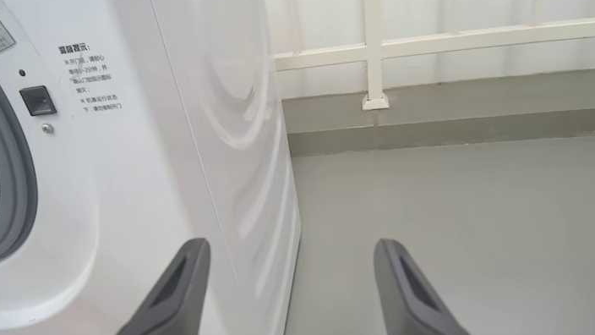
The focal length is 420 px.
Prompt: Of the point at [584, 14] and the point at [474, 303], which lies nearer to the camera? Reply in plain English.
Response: When the point at [584, 14] and the point at [474, 303] are compared by distance to the camera, the closer is the point at [474, 303].

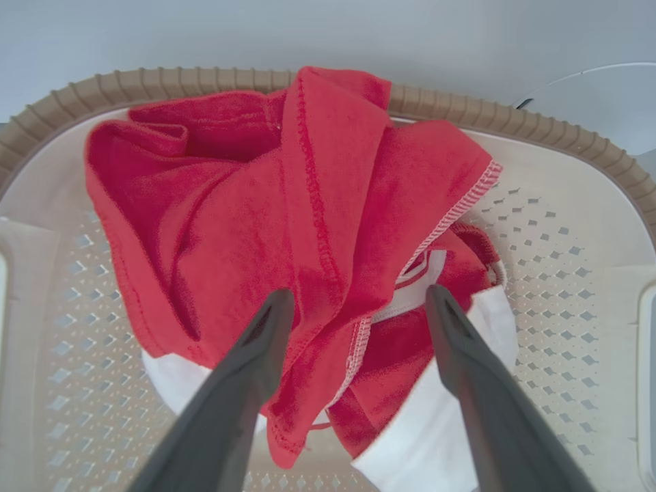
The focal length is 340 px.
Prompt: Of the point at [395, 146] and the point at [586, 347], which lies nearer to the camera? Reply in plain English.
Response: When the point at [395, 146] and the point at [586, 347] are compared by distance to the camera, the closer is the point at [395, 146].

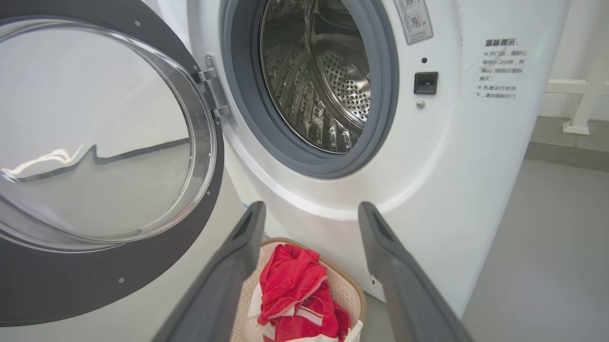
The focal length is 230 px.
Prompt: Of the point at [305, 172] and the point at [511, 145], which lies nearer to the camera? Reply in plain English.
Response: When the point at [305, 172] and the point at [511, 145] are compared by distance to the camera, the closer is the point at [511, 145].

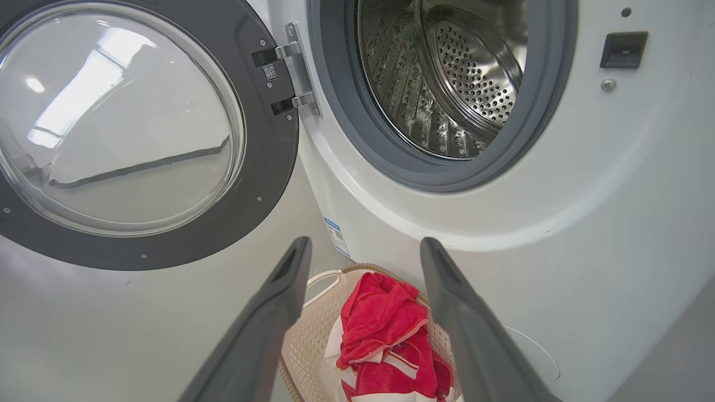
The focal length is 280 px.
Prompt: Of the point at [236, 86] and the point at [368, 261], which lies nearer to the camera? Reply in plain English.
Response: When the point at [236, 86] and the point at [368, 261] are compared by distance to the camera, the closer is the point at [236, 86].

